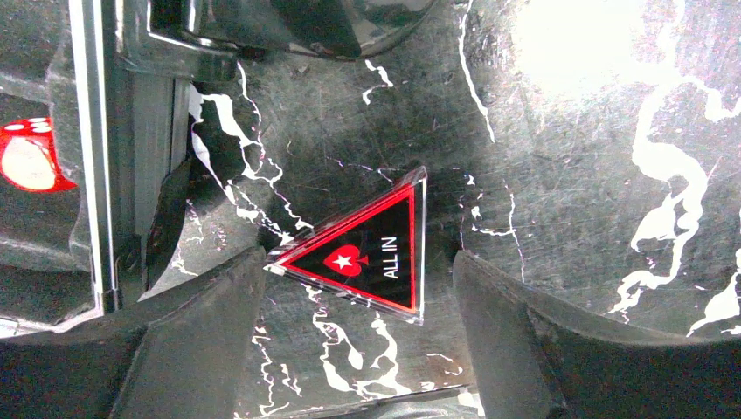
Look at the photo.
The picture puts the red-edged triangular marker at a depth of 147 millimetres.
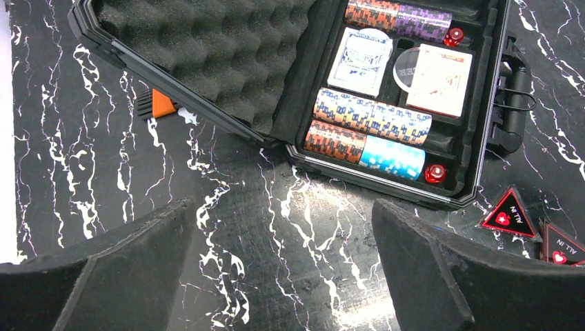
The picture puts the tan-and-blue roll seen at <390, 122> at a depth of 347 millimetres.
